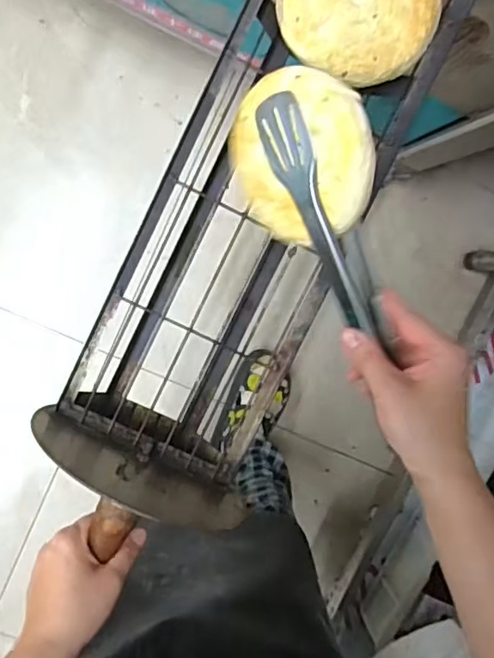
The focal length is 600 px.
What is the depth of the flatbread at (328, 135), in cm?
41.3
